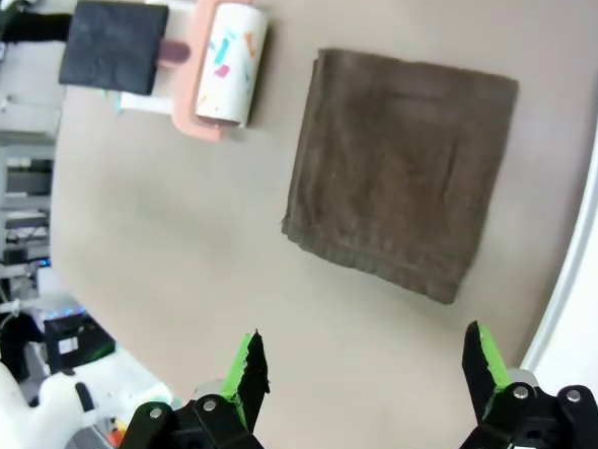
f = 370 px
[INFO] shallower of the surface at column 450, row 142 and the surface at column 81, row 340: the surface at column 450, row 142
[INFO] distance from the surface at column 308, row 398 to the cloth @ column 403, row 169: 223 mm
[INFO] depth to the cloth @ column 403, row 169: 255 mm
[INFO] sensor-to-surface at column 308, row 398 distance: 322 mm
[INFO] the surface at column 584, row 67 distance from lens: 184 mm
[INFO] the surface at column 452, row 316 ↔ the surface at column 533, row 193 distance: 106 mm
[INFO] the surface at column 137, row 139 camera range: 430 mm
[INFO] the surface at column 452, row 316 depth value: 251 mm
